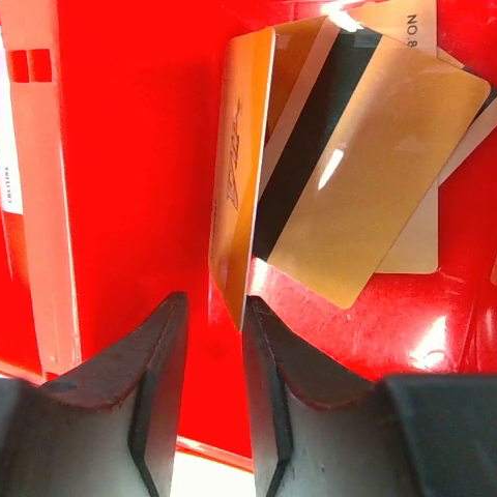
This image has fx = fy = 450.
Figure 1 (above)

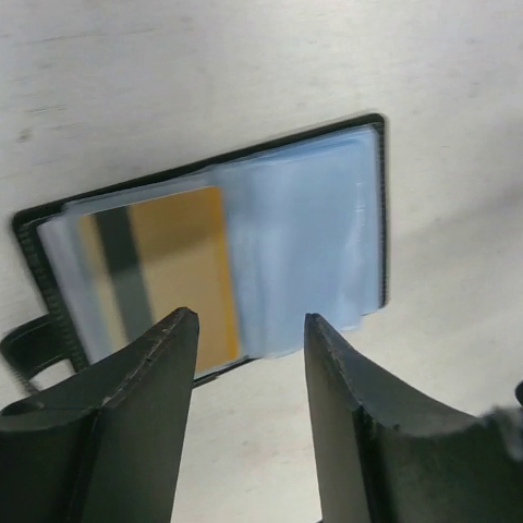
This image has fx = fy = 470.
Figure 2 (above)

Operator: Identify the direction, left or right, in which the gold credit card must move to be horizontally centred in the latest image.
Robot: right
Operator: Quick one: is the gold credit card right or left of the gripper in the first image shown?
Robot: right
